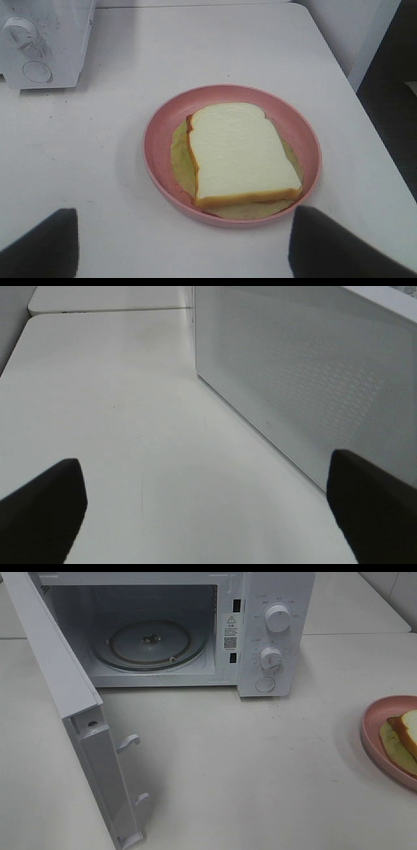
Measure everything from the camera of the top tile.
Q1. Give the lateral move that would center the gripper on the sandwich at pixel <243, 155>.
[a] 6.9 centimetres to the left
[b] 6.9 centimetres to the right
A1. b

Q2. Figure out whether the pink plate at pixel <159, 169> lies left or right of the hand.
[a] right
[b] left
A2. b

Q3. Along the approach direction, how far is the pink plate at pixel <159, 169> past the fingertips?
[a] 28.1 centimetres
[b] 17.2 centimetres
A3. a

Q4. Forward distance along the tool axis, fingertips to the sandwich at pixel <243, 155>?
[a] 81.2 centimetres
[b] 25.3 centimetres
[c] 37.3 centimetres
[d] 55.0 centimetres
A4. b

